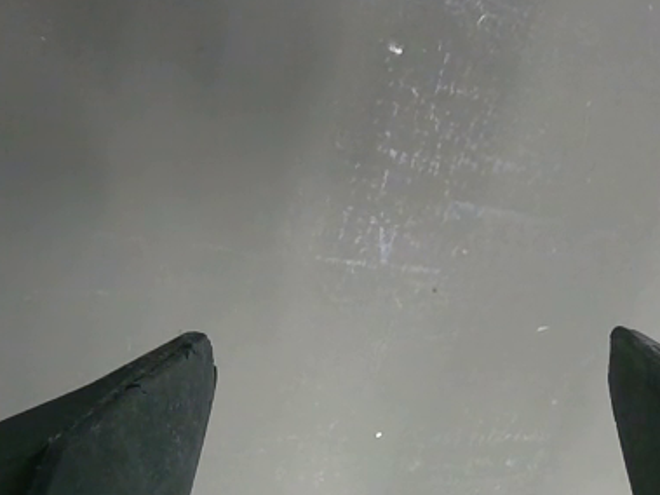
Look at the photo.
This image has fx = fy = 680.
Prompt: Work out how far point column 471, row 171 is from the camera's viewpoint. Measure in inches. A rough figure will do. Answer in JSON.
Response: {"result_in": 8}

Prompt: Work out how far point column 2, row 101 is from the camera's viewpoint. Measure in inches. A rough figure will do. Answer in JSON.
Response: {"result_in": 7}

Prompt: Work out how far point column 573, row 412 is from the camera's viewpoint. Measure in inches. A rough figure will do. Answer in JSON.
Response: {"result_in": 11}

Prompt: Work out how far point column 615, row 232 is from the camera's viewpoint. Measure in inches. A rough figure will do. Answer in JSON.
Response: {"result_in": 9}

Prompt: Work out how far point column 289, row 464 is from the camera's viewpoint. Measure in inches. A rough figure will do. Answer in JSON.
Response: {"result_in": 10}

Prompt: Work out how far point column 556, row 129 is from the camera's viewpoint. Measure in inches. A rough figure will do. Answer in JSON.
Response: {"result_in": 8}

